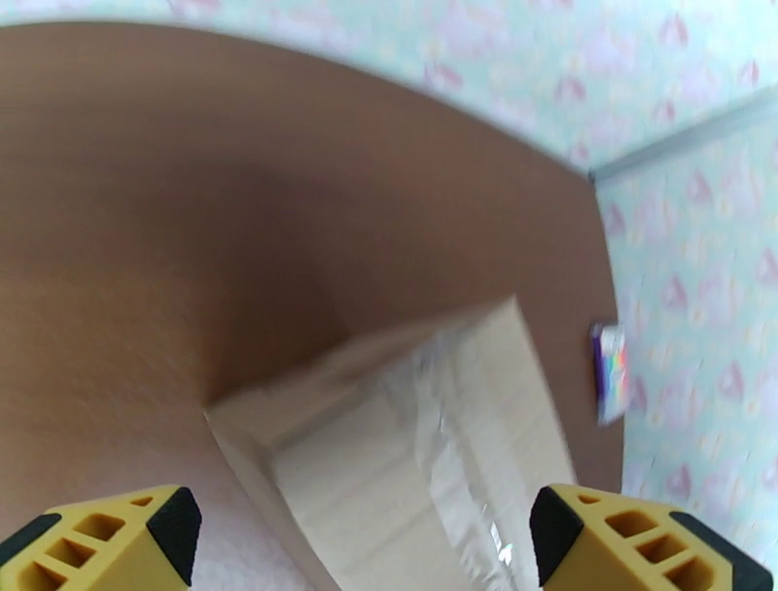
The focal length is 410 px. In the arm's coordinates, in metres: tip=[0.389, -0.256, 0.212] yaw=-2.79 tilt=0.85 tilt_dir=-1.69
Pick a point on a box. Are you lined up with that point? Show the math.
Box: at (390, 456)
Where the gripper would land if lowered vertically: (318, 482)
Error right in the image: about 0.026 m
Error up in the image: about 0.007 m
Image right, in the arm's axes = (cos(yaw), sin(yaw)) = (cos(-2.79), sin(-2.79)) = (-0.939, -0.344)
Image up, in the arm's axes = (-sin(yaw), cos(yaw)) = (0.344, -0.939)
Move = error right * image right + error up * image up = 0.026 * (-0.939, -0.344) + 0.007 * (0.344, -0.939) = (-0.022, -0.016) m
New position = tip + move = (0.389, -0.256) + (-0.022, -0.016) = (0.367, -0.272) m
Length of the move = sqrt((-0.022)^2 + (-0.016)^2) = 0.027 m
Lined up (within 0.02 m)? 0.027 >= 0.02, so no
